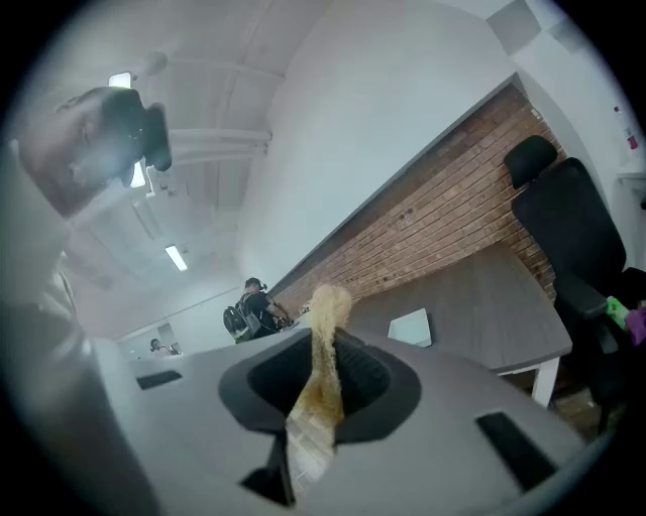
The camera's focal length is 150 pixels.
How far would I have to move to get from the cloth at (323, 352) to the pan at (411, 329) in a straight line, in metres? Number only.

0.60

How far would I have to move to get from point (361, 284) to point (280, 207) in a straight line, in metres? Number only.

1.26

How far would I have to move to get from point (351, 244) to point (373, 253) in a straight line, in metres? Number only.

0.22

